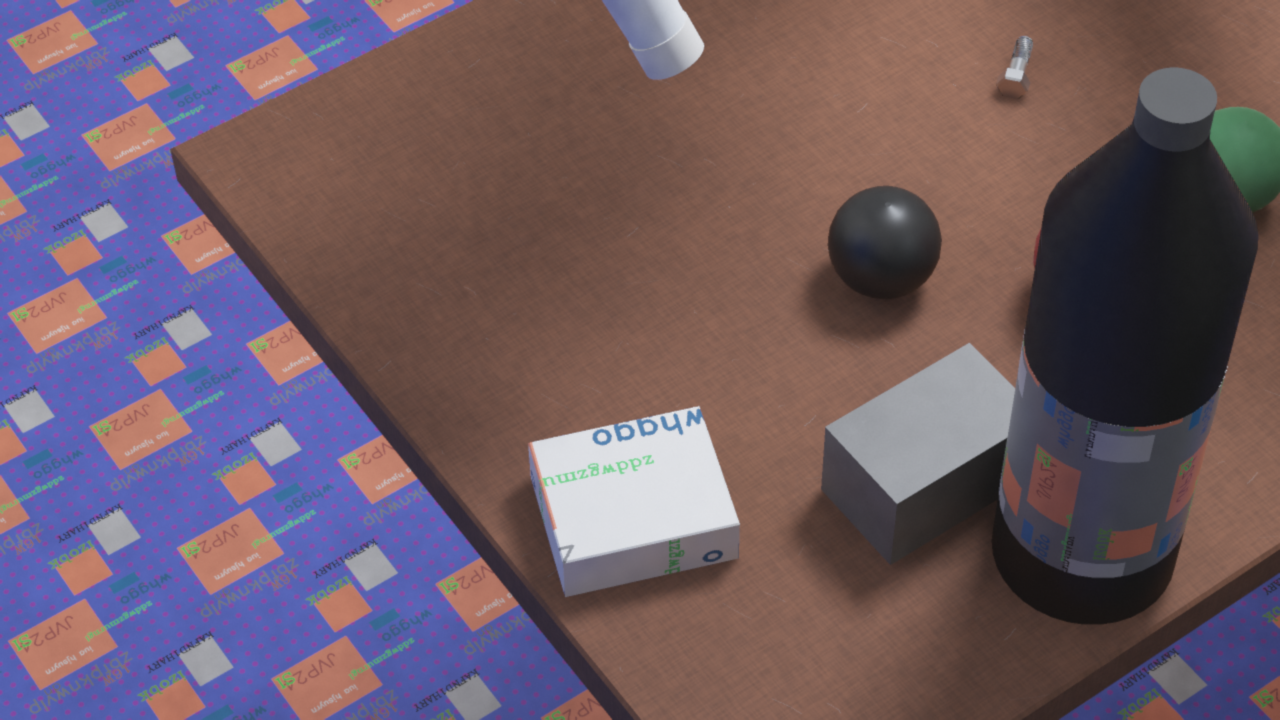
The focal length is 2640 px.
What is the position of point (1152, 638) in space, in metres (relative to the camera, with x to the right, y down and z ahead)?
(0.242, 0.131, 1.243)

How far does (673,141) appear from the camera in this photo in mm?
1435

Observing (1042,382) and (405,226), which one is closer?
(1042,382)

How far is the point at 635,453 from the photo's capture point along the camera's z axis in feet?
4.160

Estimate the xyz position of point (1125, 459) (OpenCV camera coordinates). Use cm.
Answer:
(20.9, 4.3, 113.6)

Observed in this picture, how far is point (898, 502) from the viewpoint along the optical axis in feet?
4.010

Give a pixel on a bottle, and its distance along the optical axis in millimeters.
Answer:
(1123, 360), 1084 millimeters

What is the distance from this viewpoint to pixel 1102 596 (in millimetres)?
1220

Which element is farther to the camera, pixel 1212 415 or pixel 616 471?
pixel 616 471

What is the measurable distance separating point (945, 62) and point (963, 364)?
0.260m

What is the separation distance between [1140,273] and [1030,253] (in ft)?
1.086

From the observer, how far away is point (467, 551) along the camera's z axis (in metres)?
2.189

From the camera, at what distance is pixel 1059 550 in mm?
1200

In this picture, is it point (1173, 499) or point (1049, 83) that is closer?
point (1173, 499)

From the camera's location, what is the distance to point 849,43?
1480mm

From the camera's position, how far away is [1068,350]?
1099mm

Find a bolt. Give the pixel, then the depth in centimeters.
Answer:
[1016, 70], 144.3 centimeters

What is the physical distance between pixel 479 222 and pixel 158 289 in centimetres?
103.0

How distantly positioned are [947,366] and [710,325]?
0.141 m
